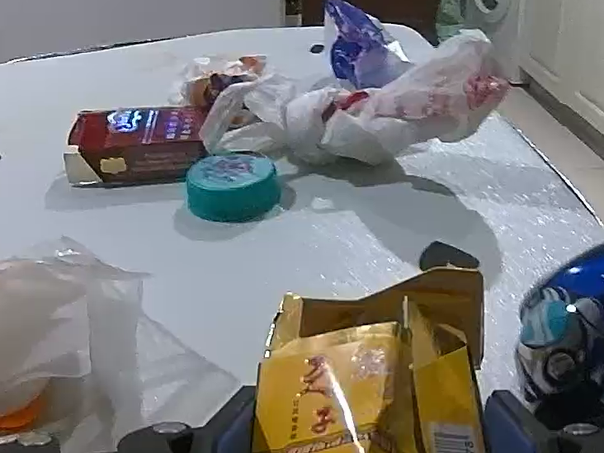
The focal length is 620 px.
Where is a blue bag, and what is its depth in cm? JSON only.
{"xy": [353, 43], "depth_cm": 43.2}
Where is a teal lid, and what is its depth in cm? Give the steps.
Location: (234, 188)
Edges: (185, 188), (280, 188)
Apparent span = 280 - 185 = 95 px
Physical span: about 5.0 cm
Depth = focal length * physical span / apparent span = 620 * 5.0 / 95 = 32.6 cm
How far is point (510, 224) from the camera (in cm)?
31.0
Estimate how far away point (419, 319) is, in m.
0.151
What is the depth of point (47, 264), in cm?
20.9
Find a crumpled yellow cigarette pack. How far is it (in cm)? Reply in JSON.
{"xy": [362, 389], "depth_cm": 12.7}
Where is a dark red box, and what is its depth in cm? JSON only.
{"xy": [139, 143], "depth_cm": 33.0}
